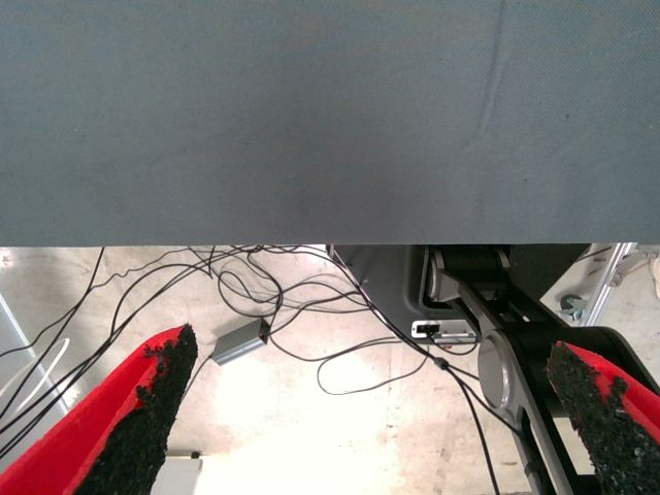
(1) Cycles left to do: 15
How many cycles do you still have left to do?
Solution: 15 cycles
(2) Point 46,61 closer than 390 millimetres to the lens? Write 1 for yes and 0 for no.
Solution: 1
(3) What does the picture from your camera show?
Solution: A flat grey surface fills the top of the view, with tangled black cables, a small grey box and a black and silver jointed arm over a pale floor below, and red and black gripper fingers at the sides.
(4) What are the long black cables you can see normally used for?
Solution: Carrying power or data
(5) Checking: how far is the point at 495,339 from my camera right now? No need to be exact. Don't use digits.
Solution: five hundred sixty-seven millimetres
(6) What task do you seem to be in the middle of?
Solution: Unclear; no object is being held
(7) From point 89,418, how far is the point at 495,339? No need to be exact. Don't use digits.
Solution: five hundred seventy-five millimetres
